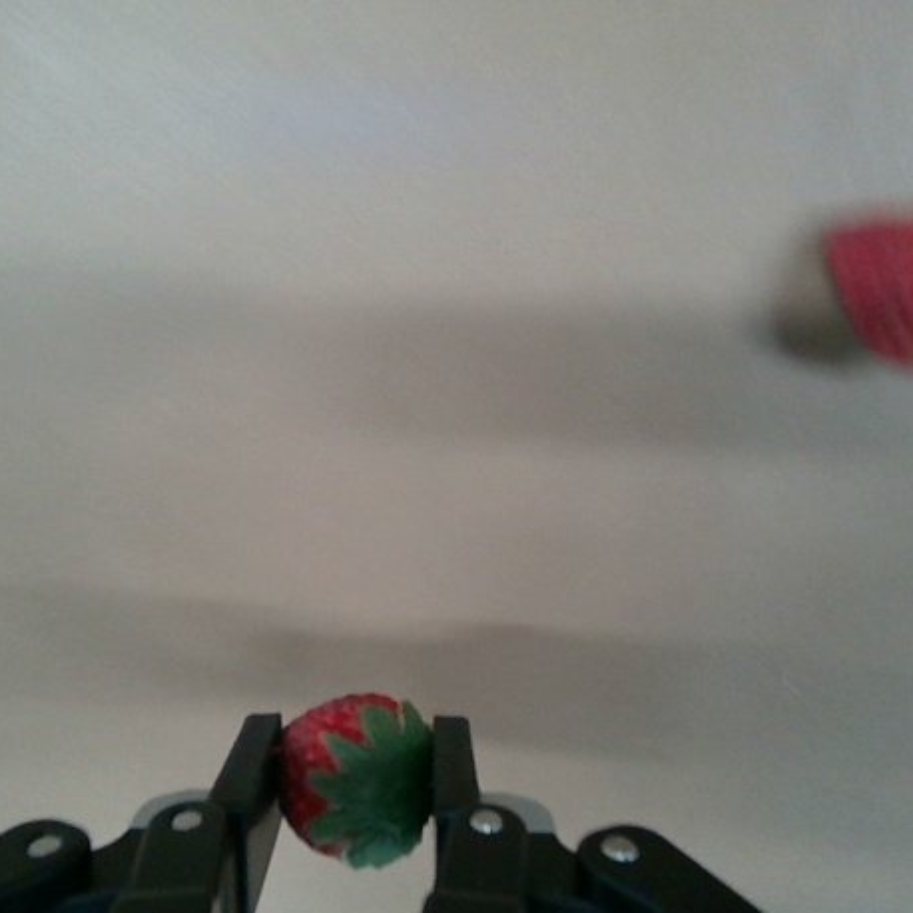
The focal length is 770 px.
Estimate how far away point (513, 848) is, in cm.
11.1
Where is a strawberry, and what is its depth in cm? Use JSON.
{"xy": [355, 752], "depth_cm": 14.4}
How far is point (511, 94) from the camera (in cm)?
16.2
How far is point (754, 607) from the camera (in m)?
0.196
